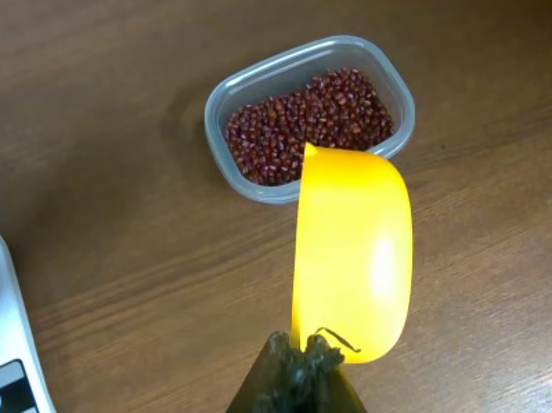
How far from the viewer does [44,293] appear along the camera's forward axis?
39.4cm

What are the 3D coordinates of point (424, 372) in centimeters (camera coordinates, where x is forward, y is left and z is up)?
(35.3, -11.7, -13.1)

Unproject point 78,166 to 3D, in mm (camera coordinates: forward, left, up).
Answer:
(433, 186, 38)

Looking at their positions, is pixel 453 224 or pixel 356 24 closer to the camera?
pixel 453 224

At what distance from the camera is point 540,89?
1.411 feet

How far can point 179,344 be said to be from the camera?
1.222ft

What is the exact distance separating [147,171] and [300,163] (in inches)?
5.95

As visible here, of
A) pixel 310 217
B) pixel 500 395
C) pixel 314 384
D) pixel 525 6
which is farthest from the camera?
pixel 525 6

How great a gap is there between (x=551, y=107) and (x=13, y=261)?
20.32 inches

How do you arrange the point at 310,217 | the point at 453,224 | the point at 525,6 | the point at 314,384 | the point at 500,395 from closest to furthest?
the point at 314,384
the point at 310,217
the point at 500,395
the point at 453,224
the point at 525,6

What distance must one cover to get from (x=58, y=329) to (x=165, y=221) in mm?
122

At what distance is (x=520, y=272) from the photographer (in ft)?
1.22

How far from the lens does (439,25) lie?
463 mm

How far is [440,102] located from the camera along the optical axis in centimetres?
43.2

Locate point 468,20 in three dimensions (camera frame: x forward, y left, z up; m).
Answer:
(0.464, -0.207, 0.201)

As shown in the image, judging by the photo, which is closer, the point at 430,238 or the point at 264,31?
the point at 430,238

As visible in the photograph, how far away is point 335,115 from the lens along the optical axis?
38.8 centimetres

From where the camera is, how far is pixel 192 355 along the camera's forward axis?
369mm

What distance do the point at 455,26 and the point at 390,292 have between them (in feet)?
1.49

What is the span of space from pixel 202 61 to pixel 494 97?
298 millimetres

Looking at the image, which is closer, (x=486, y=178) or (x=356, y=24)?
(x=486, y=178)

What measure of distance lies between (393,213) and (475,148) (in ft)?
1.18

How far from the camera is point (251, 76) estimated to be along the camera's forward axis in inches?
14.50
